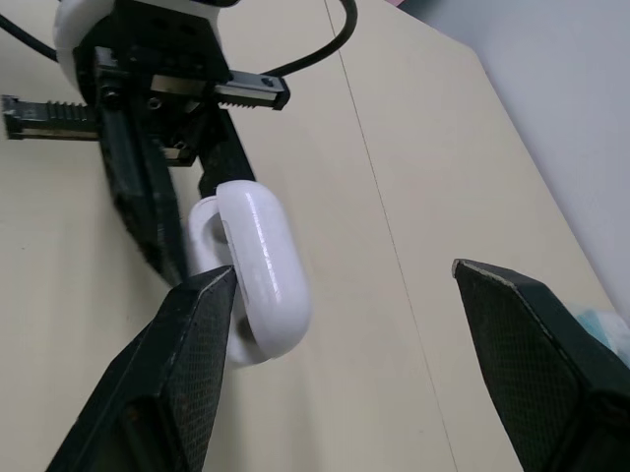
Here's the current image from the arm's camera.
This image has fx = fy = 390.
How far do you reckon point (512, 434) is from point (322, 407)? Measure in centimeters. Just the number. 18.9
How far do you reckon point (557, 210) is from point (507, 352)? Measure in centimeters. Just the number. 64.6
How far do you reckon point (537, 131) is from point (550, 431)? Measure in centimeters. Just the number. 74.5
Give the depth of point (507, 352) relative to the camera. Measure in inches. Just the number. 3.0
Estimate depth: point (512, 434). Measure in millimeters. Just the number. 74
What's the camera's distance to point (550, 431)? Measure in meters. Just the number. 0.063
